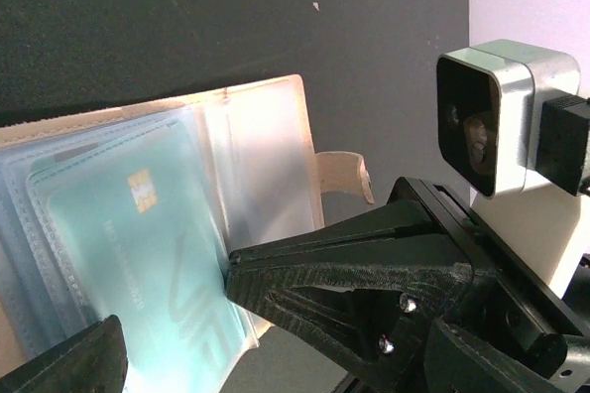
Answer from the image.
> Where is the teal credit card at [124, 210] vertically relative to where my hand is pointing, in the wrist camera image (m)? Use a full sentence.
The up/down offset of the teal credit card from the tool axis, in the tool frame, is 0.023 meters up.
> You're trying to reach the teal credit card. Move left or right? Use a full sentence.
To reach the teal credit card, the hand has to go left.
> Determine if the end effector, advanced 0.013 meters along its pointing direction, would still be short of the teal credit card. Yes or no?
yes
